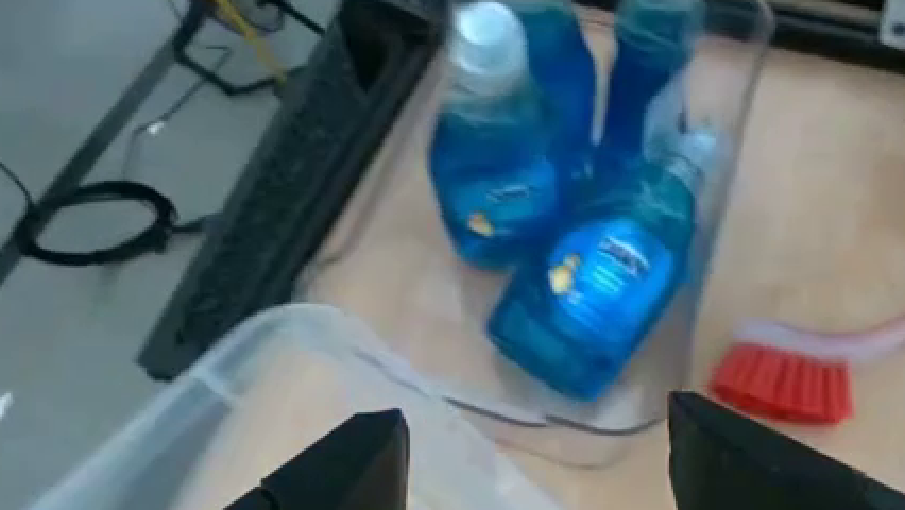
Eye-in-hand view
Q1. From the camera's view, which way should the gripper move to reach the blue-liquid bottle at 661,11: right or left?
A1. right

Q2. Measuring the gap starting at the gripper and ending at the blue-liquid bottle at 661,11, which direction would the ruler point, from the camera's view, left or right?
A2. right

